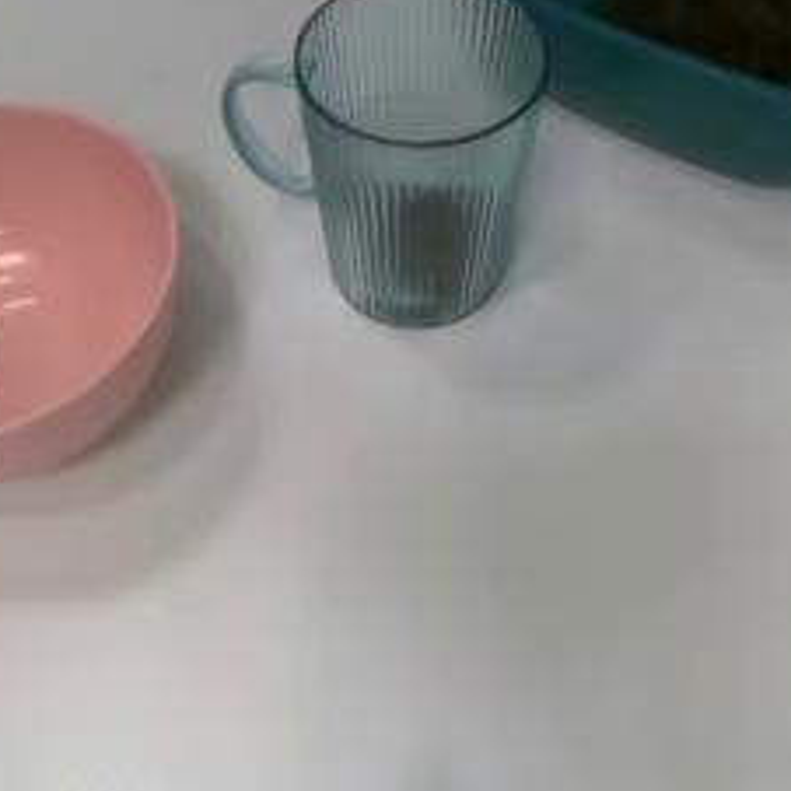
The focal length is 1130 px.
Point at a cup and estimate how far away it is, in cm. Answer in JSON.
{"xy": [414, 68], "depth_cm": 41.6}
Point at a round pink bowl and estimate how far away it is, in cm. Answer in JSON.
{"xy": [1, 211], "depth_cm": 44.9}
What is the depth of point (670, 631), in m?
0.364
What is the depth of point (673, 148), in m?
0.467
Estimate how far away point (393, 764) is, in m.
0.348
